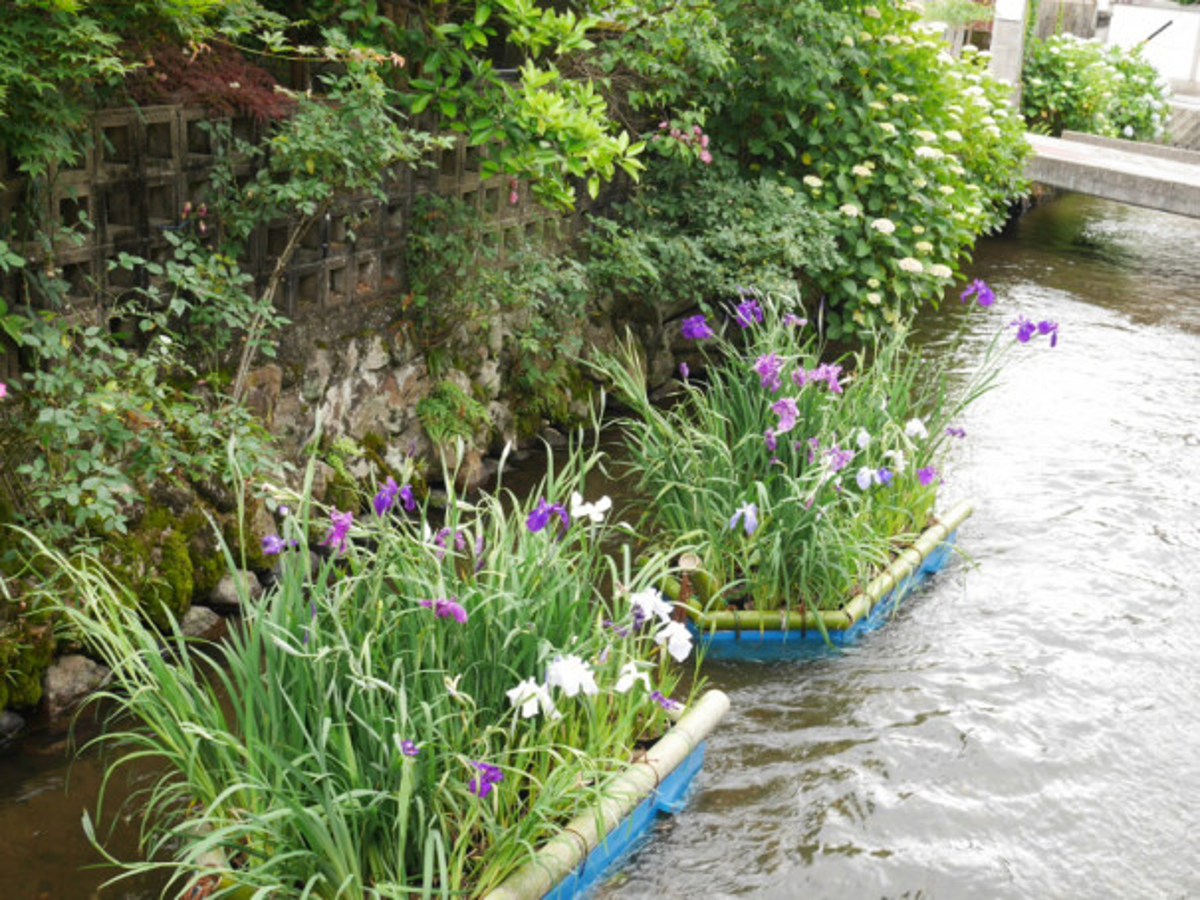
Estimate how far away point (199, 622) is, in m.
4.742
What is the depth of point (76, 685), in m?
4.219
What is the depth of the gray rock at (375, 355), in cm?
580.1
